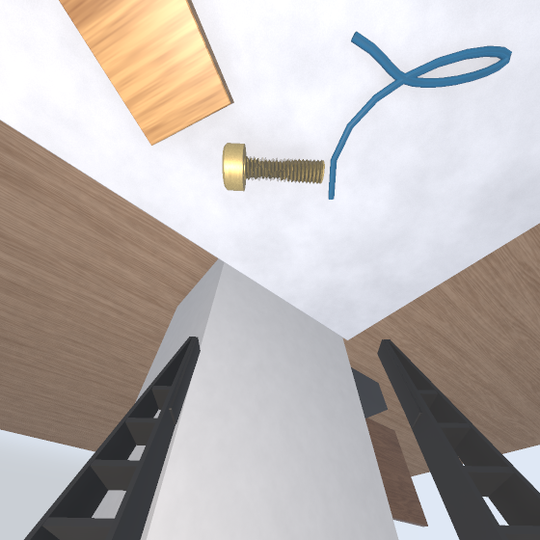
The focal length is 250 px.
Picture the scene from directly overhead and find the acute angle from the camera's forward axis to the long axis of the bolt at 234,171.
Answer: 88 deg
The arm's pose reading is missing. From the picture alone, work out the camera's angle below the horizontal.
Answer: 53 deg
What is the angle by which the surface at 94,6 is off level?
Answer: 0 deg
